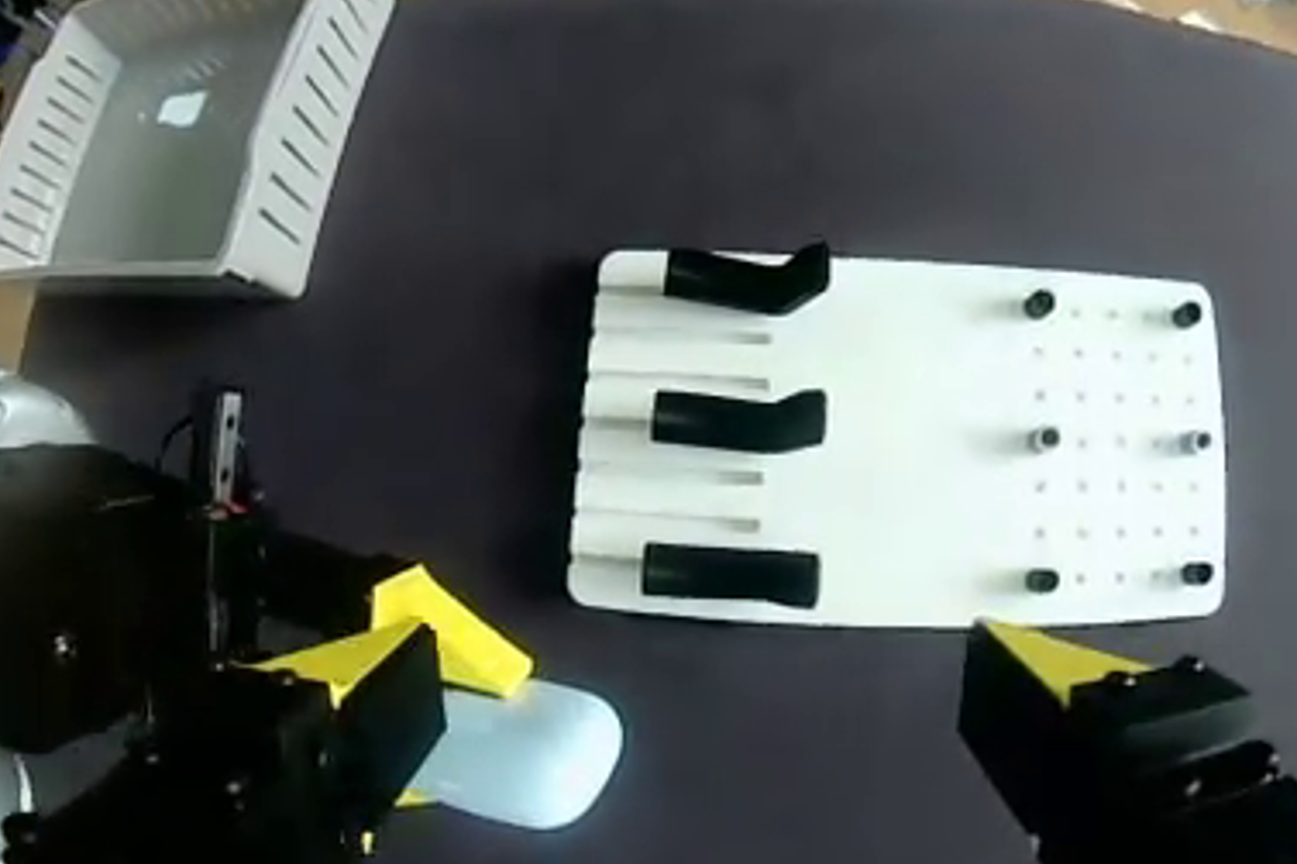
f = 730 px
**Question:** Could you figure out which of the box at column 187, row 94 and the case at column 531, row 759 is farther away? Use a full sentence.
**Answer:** Given the box at column 187, row 94 and the case at column 531, row 759, the farther one from the lens is the box.

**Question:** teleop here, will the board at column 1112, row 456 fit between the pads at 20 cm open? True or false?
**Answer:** True.

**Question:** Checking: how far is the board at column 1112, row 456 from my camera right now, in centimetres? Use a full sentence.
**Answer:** The camera sees the board at column 1112, row 456 at a depth of 28.9 cm.

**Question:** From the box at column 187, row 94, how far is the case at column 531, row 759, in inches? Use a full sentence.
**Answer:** The segment joining the box at column 187, row 94 and the case at column 531, row 759 has a length of 20.9 in.

